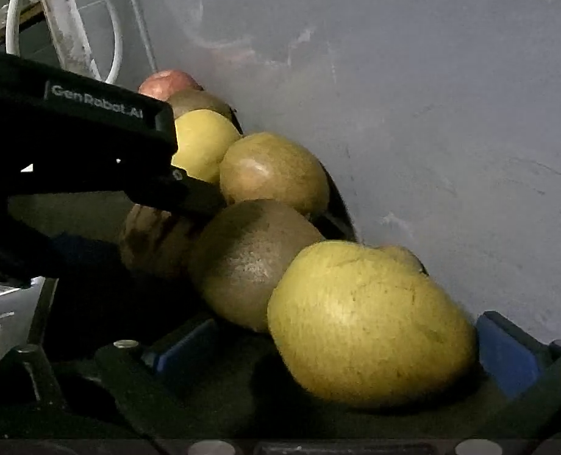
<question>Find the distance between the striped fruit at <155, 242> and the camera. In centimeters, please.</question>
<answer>20.2 cm</answer>
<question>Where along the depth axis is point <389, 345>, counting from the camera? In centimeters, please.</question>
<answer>11.9 cm</answer>
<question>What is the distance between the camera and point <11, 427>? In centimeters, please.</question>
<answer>5.9 cm</answer>
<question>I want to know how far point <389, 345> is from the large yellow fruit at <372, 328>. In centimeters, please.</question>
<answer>0.7 cm</answer>
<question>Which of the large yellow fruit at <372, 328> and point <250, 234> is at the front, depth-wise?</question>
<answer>The large yellow fruit at <372, 328></answer>
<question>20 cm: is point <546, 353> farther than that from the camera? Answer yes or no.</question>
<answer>No</answer>
